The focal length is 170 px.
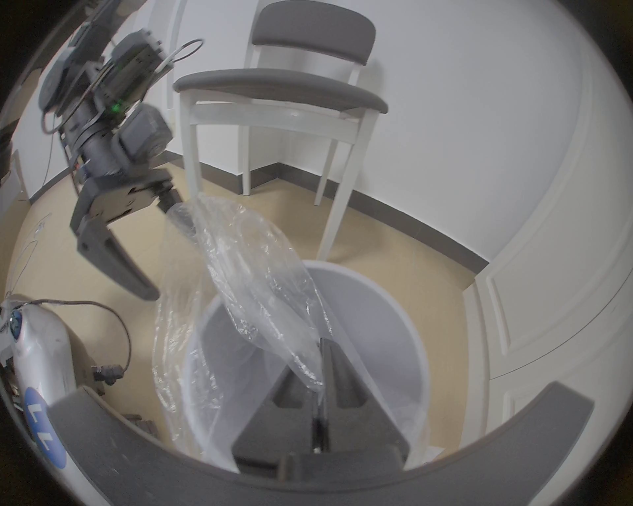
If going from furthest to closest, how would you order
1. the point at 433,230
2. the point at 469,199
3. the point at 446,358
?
the point at 433,230, the point at 469,199, the point at 446,358

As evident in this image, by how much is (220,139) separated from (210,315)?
0.78 m

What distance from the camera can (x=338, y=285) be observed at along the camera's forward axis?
0.671 ft

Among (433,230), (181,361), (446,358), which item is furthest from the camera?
(433,230)

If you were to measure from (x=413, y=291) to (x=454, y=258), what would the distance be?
1.343 feet

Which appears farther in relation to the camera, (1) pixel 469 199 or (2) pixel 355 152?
(1) pixel 469 199

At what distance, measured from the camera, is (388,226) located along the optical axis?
0.78 metres

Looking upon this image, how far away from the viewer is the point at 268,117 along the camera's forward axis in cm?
22.7

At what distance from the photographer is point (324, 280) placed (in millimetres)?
204

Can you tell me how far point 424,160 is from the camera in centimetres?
55.6

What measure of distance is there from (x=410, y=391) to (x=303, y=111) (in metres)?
0.40

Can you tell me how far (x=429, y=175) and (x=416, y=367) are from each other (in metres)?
0.71

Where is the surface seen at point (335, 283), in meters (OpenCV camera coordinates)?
(0.023, 0.035, 0.204)

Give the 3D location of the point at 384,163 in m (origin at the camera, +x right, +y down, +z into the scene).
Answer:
(0.284, -0.380, 0.637)

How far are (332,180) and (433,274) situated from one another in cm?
62.1

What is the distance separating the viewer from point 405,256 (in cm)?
65.2

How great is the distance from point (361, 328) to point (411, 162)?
0.68m

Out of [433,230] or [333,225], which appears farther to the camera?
[433,230]

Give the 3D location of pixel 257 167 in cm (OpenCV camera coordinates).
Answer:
(-27.6, -40.4, 72.5)

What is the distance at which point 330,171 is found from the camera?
0.77 meters

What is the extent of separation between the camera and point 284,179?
0.89 meters

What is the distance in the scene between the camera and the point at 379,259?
60.5 centimetres

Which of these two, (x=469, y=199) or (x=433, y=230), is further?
(x=433, y=230)
